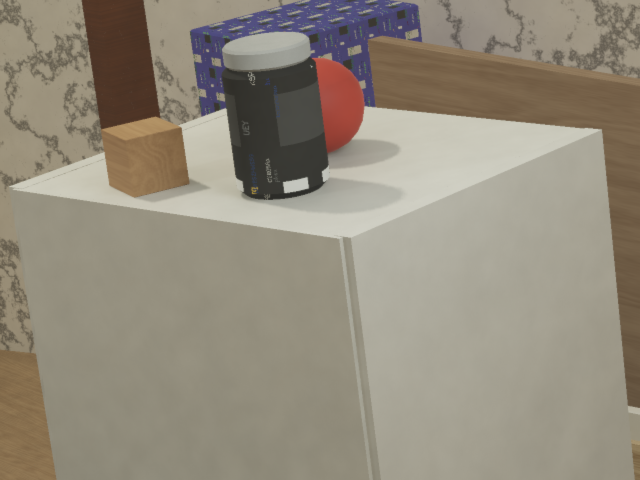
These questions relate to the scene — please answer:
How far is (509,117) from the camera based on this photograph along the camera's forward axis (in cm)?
263.7

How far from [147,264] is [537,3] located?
3.219 metres

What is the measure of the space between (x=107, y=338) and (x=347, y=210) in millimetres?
254

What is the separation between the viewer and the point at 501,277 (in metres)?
1.899

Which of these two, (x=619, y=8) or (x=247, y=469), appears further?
(x=619, y=8)

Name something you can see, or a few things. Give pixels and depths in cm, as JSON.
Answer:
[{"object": "block", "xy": [145, 156], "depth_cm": 194.3}]

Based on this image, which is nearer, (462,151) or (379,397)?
(379,397)

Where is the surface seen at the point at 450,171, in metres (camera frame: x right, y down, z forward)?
(0.097, -0.051, 1.908)

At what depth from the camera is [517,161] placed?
1910 mm

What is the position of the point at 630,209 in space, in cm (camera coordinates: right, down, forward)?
(30.4, -3.0, 251.8)

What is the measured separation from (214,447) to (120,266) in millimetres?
155

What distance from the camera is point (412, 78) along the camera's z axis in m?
2.757

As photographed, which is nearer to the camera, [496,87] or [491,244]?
[491,244]

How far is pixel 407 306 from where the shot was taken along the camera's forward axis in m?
1.825

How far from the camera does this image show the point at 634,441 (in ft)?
7.718

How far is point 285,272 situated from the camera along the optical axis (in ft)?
5.988

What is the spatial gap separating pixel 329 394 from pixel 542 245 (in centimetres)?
21.7

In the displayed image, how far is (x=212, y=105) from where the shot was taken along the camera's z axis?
489.7 centimetres
